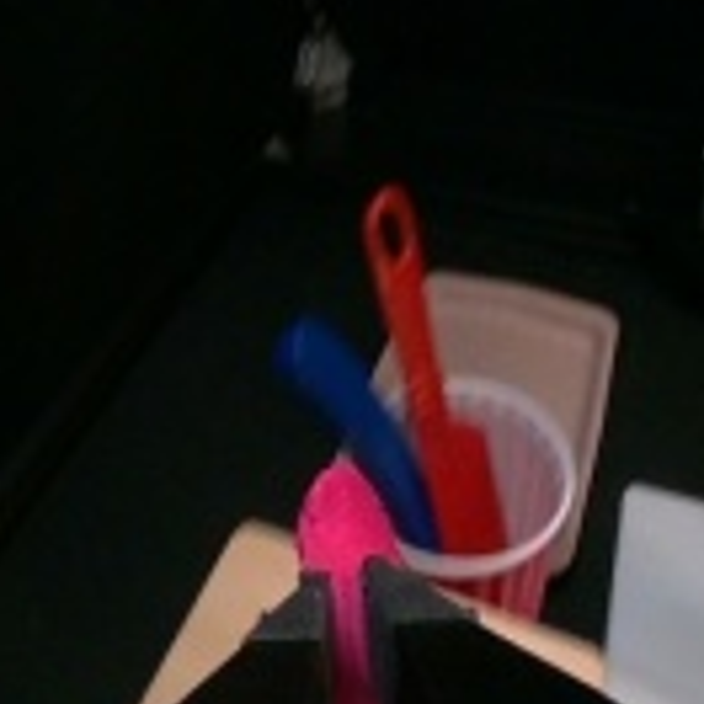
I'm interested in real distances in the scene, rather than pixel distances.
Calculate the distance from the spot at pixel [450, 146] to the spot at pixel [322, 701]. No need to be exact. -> About 66 centimeters
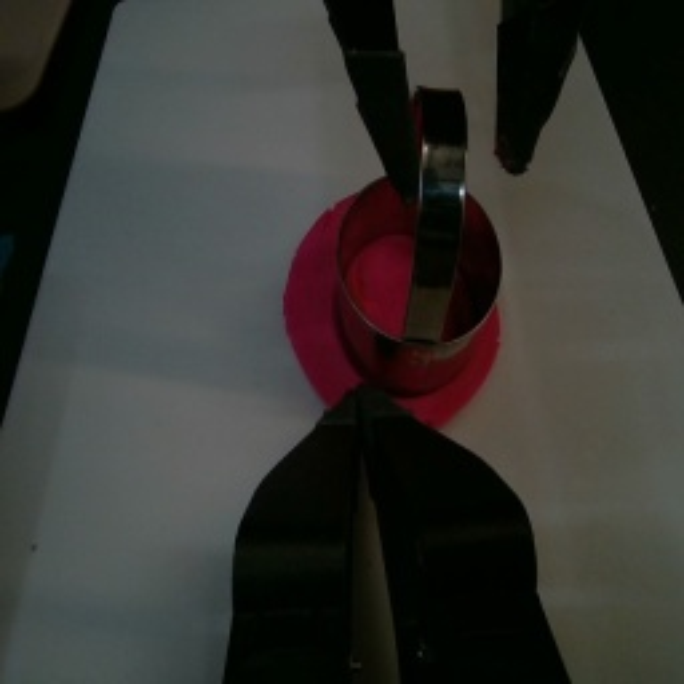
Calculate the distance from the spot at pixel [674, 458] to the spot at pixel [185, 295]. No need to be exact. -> About 19 centimeters
